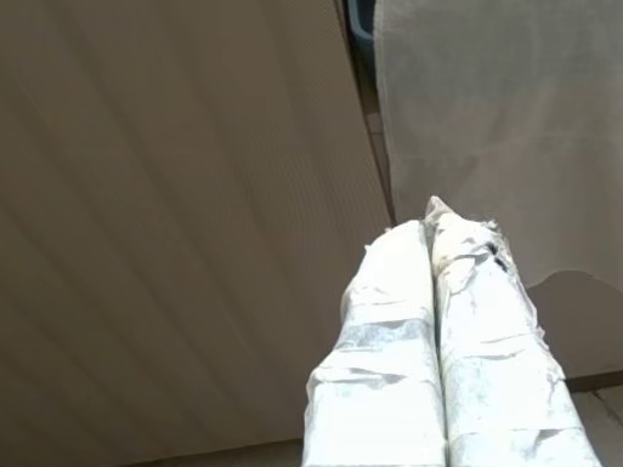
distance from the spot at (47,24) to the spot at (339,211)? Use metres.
0.188 m
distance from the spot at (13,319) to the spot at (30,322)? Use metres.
0.011 m
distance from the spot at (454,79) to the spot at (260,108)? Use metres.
0.104 m
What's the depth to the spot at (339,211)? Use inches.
18.4 in
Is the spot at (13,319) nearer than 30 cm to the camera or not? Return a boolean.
false
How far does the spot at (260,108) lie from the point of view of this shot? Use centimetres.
40.3 cm
